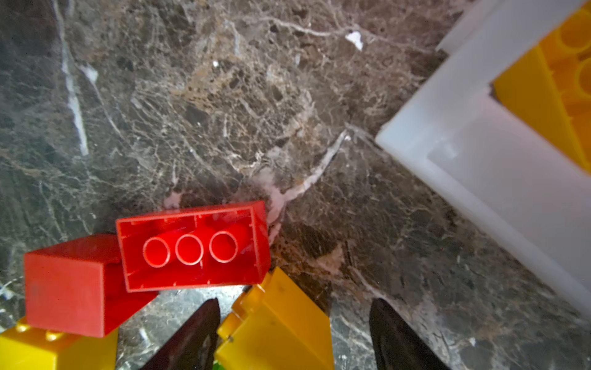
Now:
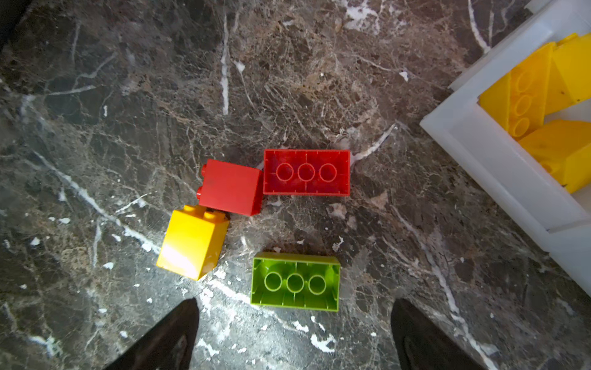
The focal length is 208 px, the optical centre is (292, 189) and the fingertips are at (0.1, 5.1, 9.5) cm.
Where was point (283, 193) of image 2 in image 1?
[156, 288]
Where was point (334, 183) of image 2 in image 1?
[235, 264]
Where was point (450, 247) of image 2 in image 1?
[451, 323]
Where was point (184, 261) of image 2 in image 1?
out of view
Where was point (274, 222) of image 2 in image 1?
[180, 306]
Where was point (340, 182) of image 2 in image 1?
[244, 262]
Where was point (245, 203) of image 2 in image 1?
[91, 320]
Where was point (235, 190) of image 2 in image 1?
[73, 301]
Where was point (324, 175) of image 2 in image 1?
[218, 252]
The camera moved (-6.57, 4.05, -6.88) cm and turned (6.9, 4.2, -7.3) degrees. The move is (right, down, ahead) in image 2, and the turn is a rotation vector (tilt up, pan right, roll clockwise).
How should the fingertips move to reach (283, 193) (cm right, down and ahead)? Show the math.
Same point in image 1: (156, 288)
Lens distortion: small
With the camera's turn undone = (156, 288) rotated by (-6.9, -4.2, 7.3) degrees = (108, 306)
Parallax in x = 108 - 283 = -175 px
Pixels from centre = 108 - 292 = -184 px
Depth = (focal length · move right - pixels from centre · move ahead) / parallax = (208 · (-6.57) - (-184) · (-6.88)) / (-175) = (-1366.56 - 1265.92) / (-175) = -2632.48 / (-175) = 15.0 cm
Right of the camera = (x - centre x) · depth / focal length = (283 - 292) · 15.0 / 208 = -0.6 cm
Down from the camera = (y - centre y) · depth / focal length = (193 - 189) · 15.0 / 208 = 0.3 cm
From the fingertips = (right, down, depth) - fingertips = (-0.6, 0.3, 15.0) - (0.1, 5.1, 9.5) = (-0.7, -4.8, 5.5) cm
Between the fingers? no
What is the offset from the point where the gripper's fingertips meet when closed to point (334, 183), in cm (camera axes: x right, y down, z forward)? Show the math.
Same point in image 1: (235, 264)
Lens distortion: small
With the camera's turn undone = (235, 264) rotated by (-6.9, -4.2, 7.3) degrees = (203, 286)
Parallax in x = 203 - 334 = -131 px
Pixels from centre = 203 - 292 = -89 px
Depth = (focal length · move right - pixels from centre · move ahead) / parallax = (208 · (-6.57) - (-89) · (-6.88)) / (-131) = (-1366.56 - 612.32) / (-131) = -1978.88 / (-131) = 15.1 cm
Right of the camera = (x - centre x) · depth / focal length = (334 - 292) · 15.1 / 208 = 3.0 cm
Down from the camera = (y - centre y) · depth / focal length = (183 - 189) · 15.1 / 208 = -0.4 cm
From the fingertips = (right, down, depth) - fingertips = (3.0, -0.4, 15.1) - (0.1, 5.1, 9.5) = (2.9, -5.5, 5.6) cm
Between the fingers? no
